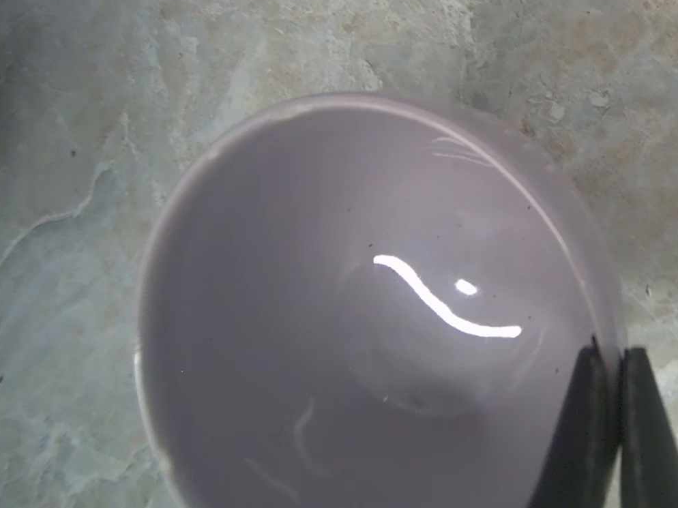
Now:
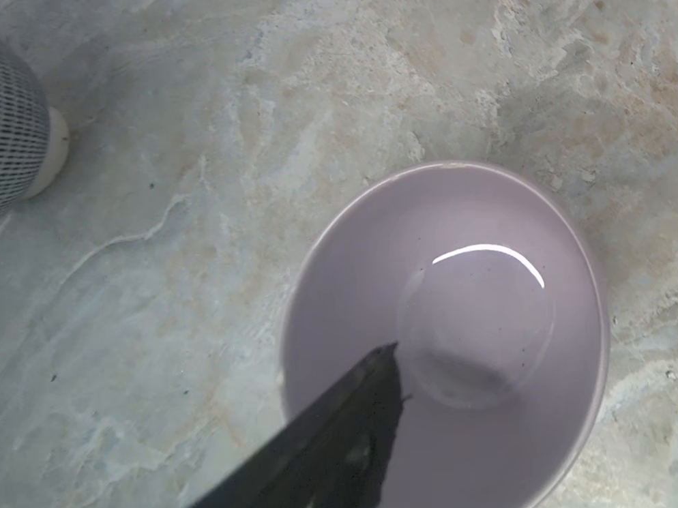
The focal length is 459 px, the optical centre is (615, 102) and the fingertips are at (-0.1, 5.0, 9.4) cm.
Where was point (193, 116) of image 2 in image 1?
[108, 65]
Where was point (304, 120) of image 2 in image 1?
[234, 57]
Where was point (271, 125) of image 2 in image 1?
[196, 68]
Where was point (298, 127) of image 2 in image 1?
[228, 67]
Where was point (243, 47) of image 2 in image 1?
out of view
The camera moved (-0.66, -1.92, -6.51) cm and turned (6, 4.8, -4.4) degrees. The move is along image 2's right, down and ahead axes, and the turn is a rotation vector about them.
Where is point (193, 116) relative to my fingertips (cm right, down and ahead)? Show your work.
Match in image 1: (108, 65)
Lens distortion: small
With the camera's turn undone = (108, 65) rotated by (-6, -4.8, 4.4) degrees = (22, 68)
Disparity in x = 22 - 193 = -171 px
Pixels from centre = 22 - 615 = -593 px
Depth = (focal length * move right - pixels from centre * move ahead) / disparity = (459 * (-0.66) - (-593) * (-6.51)) / (-171) = (-302.94 - 3860.43) / (-171) = -4163.37 / (-171) = 24.3 cm
Right of the camera = (x - centre x) * depth / focal length = (193 - 615) * 24.3 / 459 = -22.3 cm
Down from the camera = (y - centre y) * depth / focal length = (116 - 102) * 24.3 / 459 = 0.7 cm
From the fingertips = (right, down, depth) - fingertips = (-22.3, 0.7, 24.3) - (-0.1, 5.0, 9.4) = (-22.2, -4.3, 14.9) cm
Would closing now pinch that exact spot? no
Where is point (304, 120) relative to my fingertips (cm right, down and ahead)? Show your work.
Match in image 1: (234, 57)
Lens distortion: small
With the camera's turn undone = (234, 57) rotated by (-6, -4.8, 4.4) degrees = (171, 71)
Disparity in x = 171 - 304 = -133 px
Pixels from centre = 171 - 615 = -444 px
Depth = (focal length * move right - pixels from centre * move ahead) / disparity = (459 * (-0.66) - (-444) * (-6.51)) / (-133) = (-302.94 - 2890.44) / (-133) = -3193.38 / (-133) = 24.0 cm
Right of the camera ~ -16.2 cm
Down from the camera ~ 0.8 cm
From the fingertips = (right, down, depth) - fingertips = (-16.2, 0.8, 24.0) - (-0.1, 5.0, 9.4) = (-16.1, -4.2, 14.6) cm
Would closing now pinch that exact spot? no
